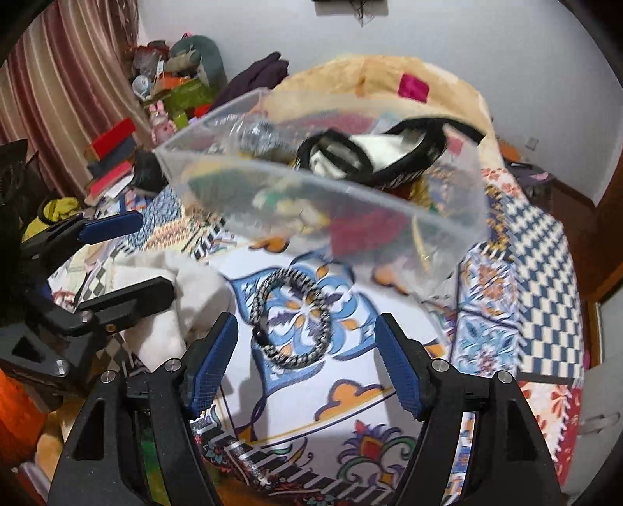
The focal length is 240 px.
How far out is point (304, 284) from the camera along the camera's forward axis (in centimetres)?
17.1

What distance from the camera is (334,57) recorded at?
1.08 meters

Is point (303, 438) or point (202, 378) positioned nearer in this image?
point (202, 378)

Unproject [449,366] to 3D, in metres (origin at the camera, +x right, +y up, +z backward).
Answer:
(0.052, -0.039, -0.069)

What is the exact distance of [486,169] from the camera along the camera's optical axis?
0.34 m

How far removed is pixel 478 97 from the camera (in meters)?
0.47

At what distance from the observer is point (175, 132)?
0.91 metres

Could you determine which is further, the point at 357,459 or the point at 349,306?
the point at 349,306

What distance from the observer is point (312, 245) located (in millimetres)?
181

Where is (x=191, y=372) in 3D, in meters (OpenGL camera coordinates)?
(-0.039, -0.040, -0.070)

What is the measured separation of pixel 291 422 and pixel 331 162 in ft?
0.57

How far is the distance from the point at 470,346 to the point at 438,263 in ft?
0.22

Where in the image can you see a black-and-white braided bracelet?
(292, 319)

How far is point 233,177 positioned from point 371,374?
0.513ft

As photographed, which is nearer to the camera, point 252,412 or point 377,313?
point 252,412

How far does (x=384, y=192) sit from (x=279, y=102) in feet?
0.68

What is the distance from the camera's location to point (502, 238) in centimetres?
18.0

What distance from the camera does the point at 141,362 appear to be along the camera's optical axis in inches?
5.48
